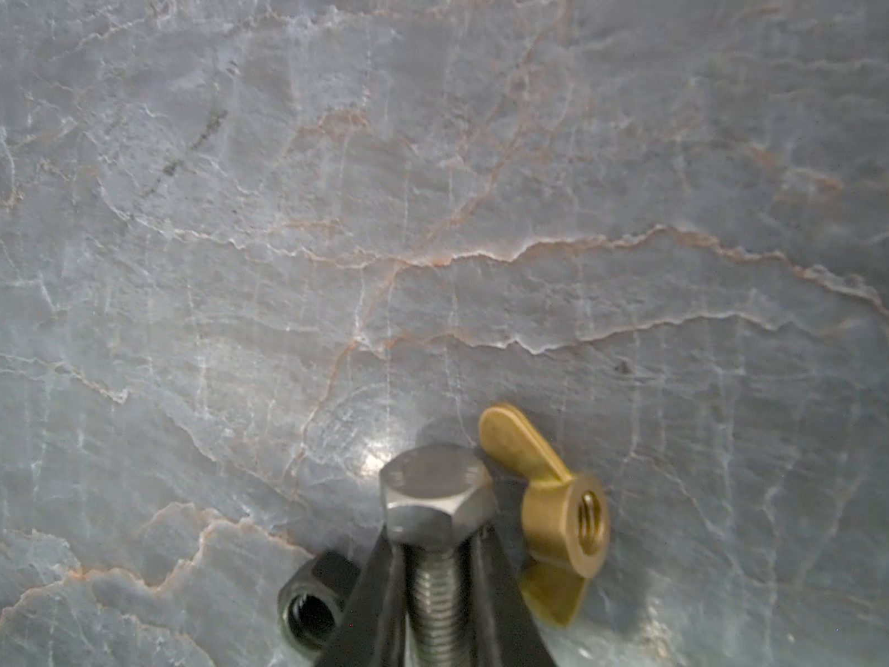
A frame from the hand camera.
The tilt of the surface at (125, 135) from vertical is 90°.
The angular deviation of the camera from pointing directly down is 14°.
